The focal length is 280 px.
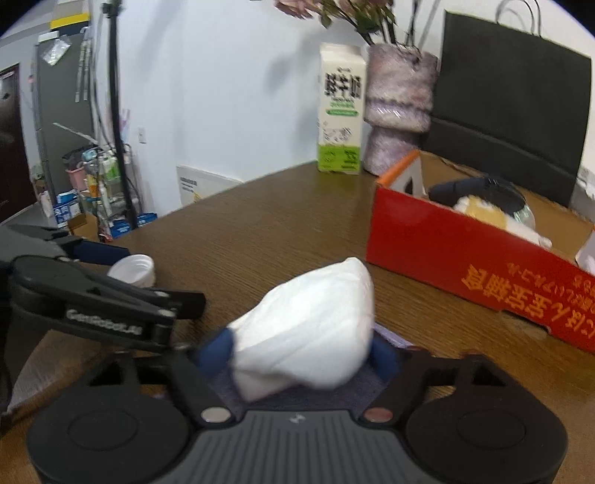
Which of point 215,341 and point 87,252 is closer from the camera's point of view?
point 215,341

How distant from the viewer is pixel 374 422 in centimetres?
5.4

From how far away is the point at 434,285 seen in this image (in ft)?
0.706

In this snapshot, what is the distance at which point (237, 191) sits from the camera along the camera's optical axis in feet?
1.243

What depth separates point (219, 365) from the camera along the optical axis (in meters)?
0.106

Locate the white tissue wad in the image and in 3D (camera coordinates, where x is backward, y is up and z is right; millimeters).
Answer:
(312, 331), at (-116, -27, 6)

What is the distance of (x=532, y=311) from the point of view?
0.168m

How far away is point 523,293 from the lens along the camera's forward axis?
16.8 cm

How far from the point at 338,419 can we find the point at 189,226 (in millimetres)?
284

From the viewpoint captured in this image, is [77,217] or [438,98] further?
[77,217]

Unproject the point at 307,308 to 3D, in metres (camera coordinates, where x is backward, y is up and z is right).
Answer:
(-0.126, -0.018, 0.004)

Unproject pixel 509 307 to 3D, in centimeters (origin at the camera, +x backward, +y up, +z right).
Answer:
(-18.2, -3.3, 17.8)

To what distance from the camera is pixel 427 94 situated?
346 millimetres

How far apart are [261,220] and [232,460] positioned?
28.0 cm

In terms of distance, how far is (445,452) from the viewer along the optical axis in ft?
0.130

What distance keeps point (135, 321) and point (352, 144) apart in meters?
0.438

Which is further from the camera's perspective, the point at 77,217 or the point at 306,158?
the point at 77,217

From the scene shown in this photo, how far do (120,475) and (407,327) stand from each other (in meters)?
0.187
